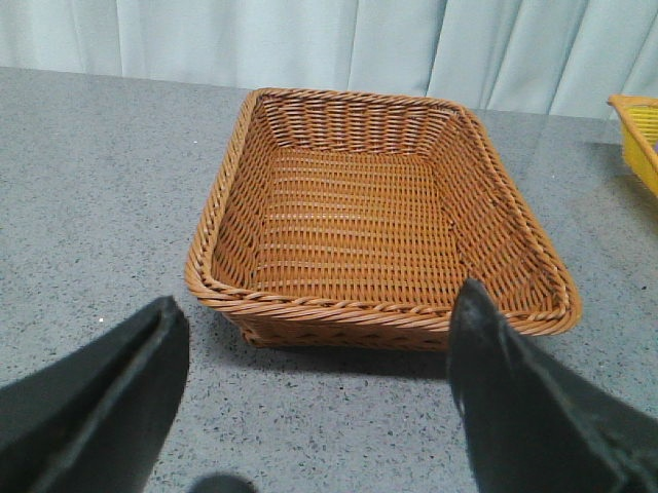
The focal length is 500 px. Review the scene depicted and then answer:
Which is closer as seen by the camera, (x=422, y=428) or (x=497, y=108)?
(x=422, y=428)

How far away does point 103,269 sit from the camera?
1.283 feet

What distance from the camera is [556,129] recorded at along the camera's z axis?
71.9cm

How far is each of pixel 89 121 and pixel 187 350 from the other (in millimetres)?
569

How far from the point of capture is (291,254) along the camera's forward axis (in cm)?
41.3

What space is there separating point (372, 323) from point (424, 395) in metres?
0.08

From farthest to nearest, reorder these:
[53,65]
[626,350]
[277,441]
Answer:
[53,65], [626,350], [277,441]

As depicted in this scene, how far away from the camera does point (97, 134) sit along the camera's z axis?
573mm

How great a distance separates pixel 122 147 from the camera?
554 mm

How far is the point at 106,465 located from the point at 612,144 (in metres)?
0.76

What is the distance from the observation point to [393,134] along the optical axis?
22.50 inches

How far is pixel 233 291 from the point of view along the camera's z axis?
0.28 meters

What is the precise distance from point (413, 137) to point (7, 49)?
1.879 ft

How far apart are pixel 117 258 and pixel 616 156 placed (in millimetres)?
612

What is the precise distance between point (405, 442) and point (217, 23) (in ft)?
1.98

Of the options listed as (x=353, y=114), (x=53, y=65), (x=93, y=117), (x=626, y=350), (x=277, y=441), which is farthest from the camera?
(x=53, y=65)

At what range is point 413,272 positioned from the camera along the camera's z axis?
0.41 metres

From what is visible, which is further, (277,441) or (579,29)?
(579,29)

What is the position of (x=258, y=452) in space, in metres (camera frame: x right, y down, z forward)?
(-0.040, 0.128, 0.283)

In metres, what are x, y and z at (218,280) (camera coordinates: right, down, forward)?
(-0.070, 0.036, 0.318)

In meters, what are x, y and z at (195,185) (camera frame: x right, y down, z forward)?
(-0.133, -0.038, 0.503)

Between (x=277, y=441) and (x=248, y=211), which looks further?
(x=248, y=211)

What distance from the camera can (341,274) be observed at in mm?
398
